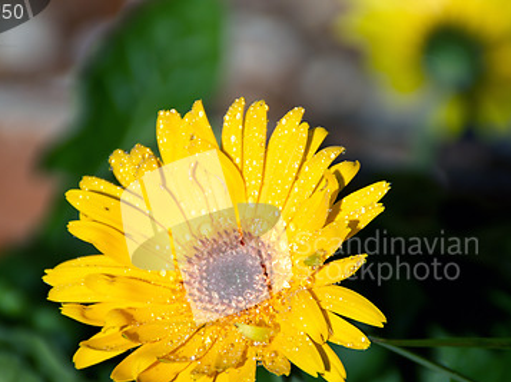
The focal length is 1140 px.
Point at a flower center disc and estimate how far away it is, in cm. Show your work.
Pixel: (226, 275)
Endpoints: (192, 308), (261, 242)
Apparent size = √((261 - 192)² + (308 - 242)²) = 95 px
Real size ≈ 2.5 cm
Distance from the camera = focal length × real size / apparent size = 1140 × 2.5 / 95 = 30.0 cm
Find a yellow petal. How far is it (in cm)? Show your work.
Pixel: (254, 149)
Endpoints: (251, 202), (256, 102)
Apparent size = √((256 - 251)² + (202 - 102)²) = 100 px
Real size ≈ 2.6 cm
Distance from the camera = focal length × real size / apparent size = 1140 × 2.6 / 100 = 29.6 cm
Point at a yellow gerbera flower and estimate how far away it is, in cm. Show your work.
Pixel: (219, 259)
Endpoints: (76, 365), (354, 162)
Apparent size = √((354 - 76)² + (365 - 162)²) = 344 px
Real size ≈ 8.7 cm
Distance from the camera = focal length × real size / apparent size = 1140 × 8.7 / 344 = 28.8 cm
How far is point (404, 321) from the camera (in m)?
0.43
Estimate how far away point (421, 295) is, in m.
0.45
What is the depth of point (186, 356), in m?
0.28
